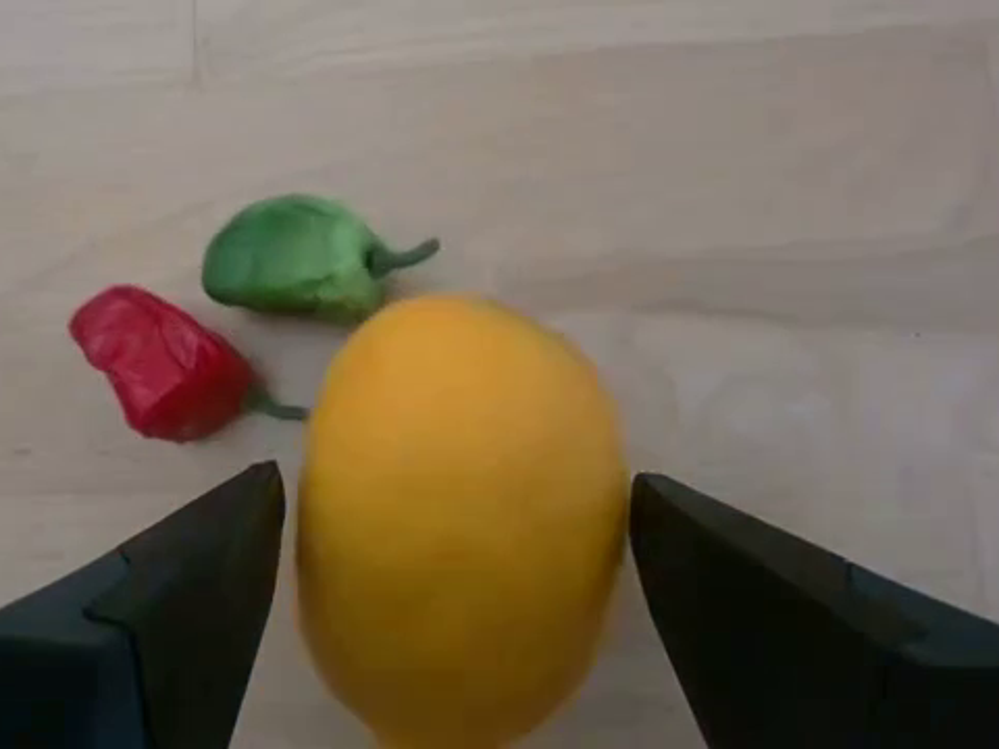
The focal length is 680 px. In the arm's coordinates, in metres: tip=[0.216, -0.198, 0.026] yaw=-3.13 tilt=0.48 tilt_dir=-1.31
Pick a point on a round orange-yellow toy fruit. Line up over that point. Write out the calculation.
Round orange-yellow toy fruit: pixel (460, 510)
Going straight down, the gripper lands at: (464, 494)
Offset right in the image ≈ 0.000 m
Offset up in the image ≈ -0.001 m
Image right, in the arm's axes = (cos(yaw), sin(yaw)) = (cos(-3.13), sin(-3.13)) = (-1.000, -0.012)
Image up, in the arm's axes = (-sin(yaw), cos(yaw)) = (0.012, -1.000)
Move = offset right × image right + offset up × image up = 0.000 × (-1.000, -0.012) + (-0.001) × (0.012, -1.000) = (0.000, 0.001) m
Goal = tip + move = (0.216, -0.198) + (0.000, 0.001) = (0.216, -0.197) m
Length of the move = √(0.000² + 0.001²) = 0.001 m
Lined up already (within 0.02 m)? 0.001 < 0.02, so yes
